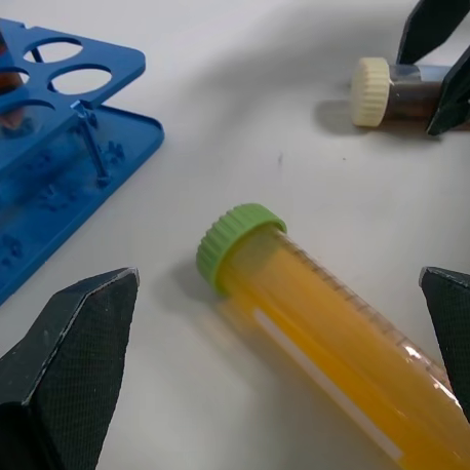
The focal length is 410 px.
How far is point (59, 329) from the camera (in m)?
0.067
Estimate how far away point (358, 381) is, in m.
0.116
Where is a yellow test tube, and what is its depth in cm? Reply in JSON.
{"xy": [384, 383], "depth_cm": 11.3}
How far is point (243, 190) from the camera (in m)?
0.191
